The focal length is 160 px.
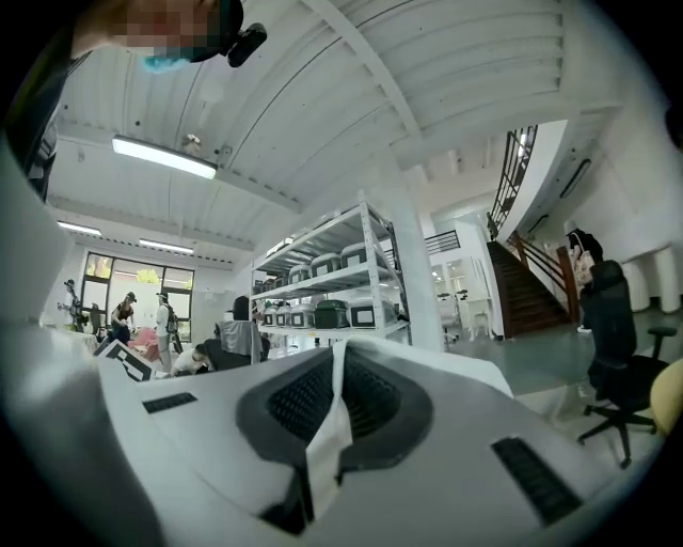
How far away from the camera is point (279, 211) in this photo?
2560mm

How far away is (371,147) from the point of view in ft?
5.118

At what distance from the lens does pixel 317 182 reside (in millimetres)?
2017

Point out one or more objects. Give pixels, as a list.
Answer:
- cloth (323,442)

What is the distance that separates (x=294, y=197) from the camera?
224.8 cm

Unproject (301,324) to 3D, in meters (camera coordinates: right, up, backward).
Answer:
(-0.397, -0.513, -1.489)

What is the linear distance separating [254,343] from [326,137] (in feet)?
6.690

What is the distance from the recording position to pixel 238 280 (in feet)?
14.468

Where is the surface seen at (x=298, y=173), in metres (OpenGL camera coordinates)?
(-0.565, 1.249, -1.838)

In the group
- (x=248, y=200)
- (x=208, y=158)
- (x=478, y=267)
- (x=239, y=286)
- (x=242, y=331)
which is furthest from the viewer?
(x=239, y=286)

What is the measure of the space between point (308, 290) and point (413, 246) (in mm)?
1179

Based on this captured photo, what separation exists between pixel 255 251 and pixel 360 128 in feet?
11.077

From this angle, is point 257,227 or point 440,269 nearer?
point 257,227

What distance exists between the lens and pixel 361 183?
1.809 metres

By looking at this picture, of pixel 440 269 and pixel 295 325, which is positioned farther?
pixel 440 269

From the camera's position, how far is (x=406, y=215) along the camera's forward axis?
133.0 centimetres

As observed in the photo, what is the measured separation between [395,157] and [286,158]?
1.230 m

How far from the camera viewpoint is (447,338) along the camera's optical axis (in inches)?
113.59
